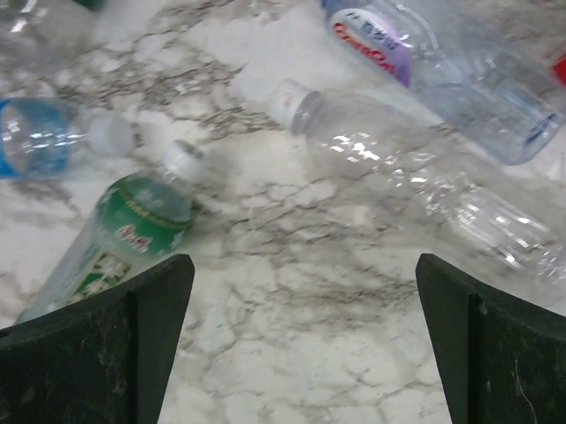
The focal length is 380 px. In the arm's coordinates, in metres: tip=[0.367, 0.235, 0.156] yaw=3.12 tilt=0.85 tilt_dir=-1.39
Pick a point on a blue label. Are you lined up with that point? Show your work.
Blue label: at (44, 123)
Going straight down, the gripper lands at: (350, 229)
Error right in the image ≈ -0.236 m
Error up in the image ≈ 0.084 m
Image right, in the arm's axes = (cos(yaw), sin(yaw)) = (cos(3.12), sin(3.12)) = (-1.000, 0.022)
Image up, in the arm's axes = (-sin(yaw), cos(yaw)) = (-0.022, -1.000)
Move = error right * image right + error up * image up = -0.236 * (-1.000, 0.022) + 0.084 * (-0.022, -1.000) = (0.234, -0.089) m
Goal = tip + move = (0.367, 0.235) + (0.234, -0.089) = (0.601, 0.146) m
Distance to move = sqrt(0.234^2 + (-0.089)^2) = 0.250 m
Lined up (within 0.02 m)? 0.250 >= 0.02, so no
